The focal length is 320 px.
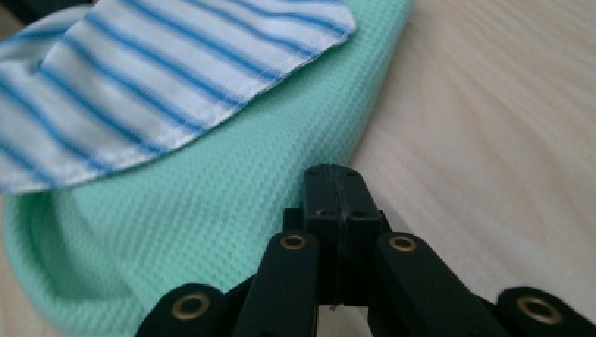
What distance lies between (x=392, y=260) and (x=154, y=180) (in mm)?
74

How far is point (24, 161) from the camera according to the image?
0.328ft

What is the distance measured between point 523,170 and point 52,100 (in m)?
0.18

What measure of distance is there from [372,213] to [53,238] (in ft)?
0.31

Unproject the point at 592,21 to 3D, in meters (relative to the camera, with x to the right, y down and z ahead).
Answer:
(0.128, -0.064, 0.138)

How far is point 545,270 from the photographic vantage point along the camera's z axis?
100 millimetres

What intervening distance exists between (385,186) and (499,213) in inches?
1.54

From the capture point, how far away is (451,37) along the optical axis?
0.14 metres

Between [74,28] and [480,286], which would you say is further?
[74,28]

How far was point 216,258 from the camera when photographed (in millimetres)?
84

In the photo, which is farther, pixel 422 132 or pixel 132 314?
pixel 422 132

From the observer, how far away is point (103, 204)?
3.55 inches

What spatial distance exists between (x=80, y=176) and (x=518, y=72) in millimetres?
167

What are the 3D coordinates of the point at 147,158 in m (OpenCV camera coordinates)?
(-0.046, -0.003, 0.097)

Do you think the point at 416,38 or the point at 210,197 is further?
the point at 416,38

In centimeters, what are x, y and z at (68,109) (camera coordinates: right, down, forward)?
(-8.6, -2.2, 11.9)

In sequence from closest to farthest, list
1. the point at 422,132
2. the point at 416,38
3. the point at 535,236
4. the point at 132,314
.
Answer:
the point at 132,314
the point at 535,236
the point at 422,132
the point at 416,38

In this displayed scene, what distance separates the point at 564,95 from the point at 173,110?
0.488ft

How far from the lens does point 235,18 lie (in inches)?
5.45

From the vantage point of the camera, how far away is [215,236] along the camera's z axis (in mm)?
86

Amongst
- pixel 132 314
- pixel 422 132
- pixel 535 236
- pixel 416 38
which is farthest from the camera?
pixel 416 38

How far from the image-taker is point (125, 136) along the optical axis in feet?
0.34

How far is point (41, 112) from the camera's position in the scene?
112 mm
